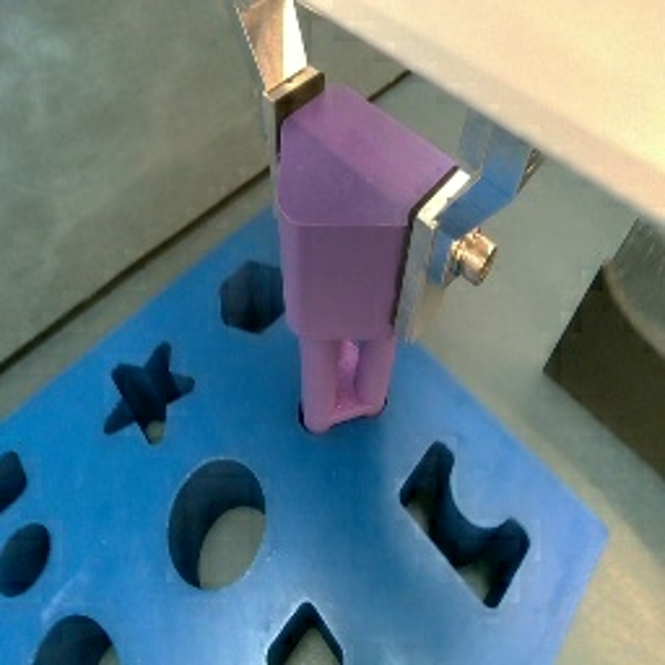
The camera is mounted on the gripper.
**Question:** So how far away from us is the surface at (167,442) in this picture? [metres]
**Answer:** approximately 0.196 meters

**Question:** Which is at less depth: the surface at (585,349) or the surface at (97,214)?
**Answer:** the surface at (585,349)

**Question:** How far away from the viewer does the surface at (414,606) sit? [metres]
**Answer:** approximately 0.162 meters

